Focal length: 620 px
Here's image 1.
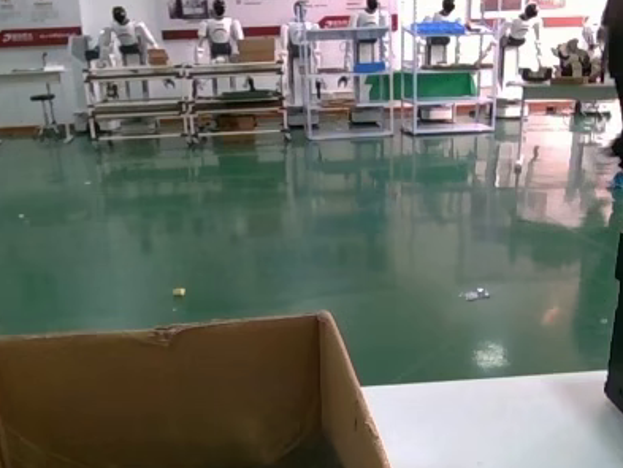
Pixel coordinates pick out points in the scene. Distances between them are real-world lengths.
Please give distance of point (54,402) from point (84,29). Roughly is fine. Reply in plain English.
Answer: I get 6212 mm.
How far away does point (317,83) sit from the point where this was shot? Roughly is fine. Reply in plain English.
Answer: About 6042 mm.
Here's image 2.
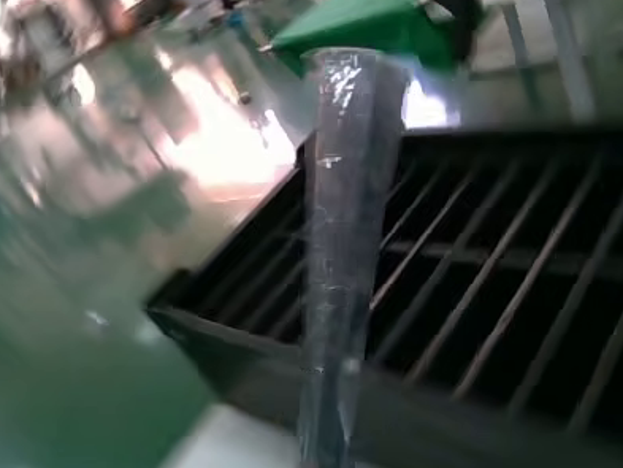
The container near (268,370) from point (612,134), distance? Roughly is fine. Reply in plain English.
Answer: I'd say 349 mm.
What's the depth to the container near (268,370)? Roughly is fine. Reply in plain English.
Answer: Somewhere near 524 mm.
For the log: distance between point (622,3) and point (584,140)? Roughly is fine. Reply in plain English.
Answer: Roughly 2165 mm in a straight line.
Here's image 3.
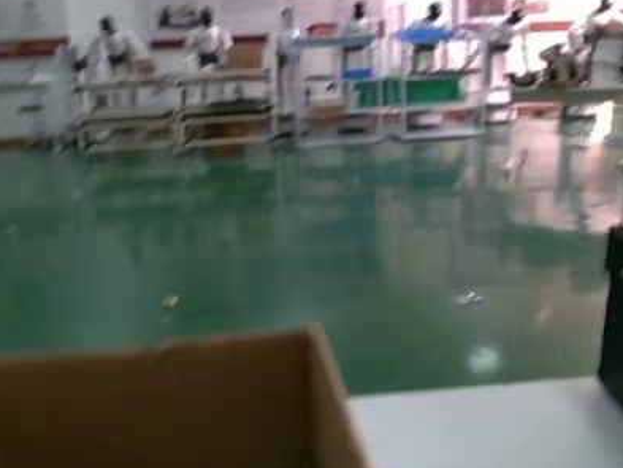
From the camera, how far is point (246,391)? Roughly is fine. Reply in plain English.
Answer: Estimated at 418 mm.
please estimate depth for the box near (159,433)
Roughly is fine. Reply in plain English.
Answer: Estimated at 417 mm.
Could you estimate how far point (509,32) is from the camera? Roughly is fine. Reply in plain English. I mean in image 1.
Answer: Roughly 5640 mm from the viewpoint.
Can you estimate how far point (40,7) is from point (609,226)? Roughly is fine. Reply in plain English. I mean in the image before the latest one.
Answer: ~4504 mm
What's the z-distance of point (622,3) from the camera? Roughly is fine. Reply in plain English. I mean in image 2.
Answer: About 2351 mm.
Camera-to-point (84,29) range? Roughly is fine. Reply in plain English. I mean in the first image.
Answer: It's roughly 5921 mm from the lens.
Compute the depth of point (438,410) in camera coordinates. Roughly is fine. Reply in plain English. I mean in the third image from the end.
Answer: The camera is 580 mm from point (438,410).
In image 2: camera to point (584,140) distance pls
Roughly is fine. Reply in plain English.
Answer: Depth: 547 mm.
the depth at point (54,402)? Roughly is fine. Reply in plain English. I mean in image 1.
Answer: 408 mm.
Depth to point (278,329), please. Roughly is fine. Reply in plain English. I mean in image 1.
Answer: Point (278,329) sits about 412 mm away.
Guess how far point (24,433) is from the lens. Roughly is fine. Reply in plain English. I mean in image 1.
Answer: Point (24,433) sits about 413 mm away.
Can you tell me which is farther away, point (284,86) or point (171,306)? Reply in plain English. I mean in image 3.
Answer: Point (284,86), by depth.
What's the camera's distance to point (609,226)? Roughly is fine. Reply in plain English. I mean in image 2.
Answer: Approximately 504 mm.
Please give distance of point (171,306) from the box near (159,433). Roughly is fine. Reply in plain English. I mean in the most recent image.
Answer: Somewhere around 2523 mm.
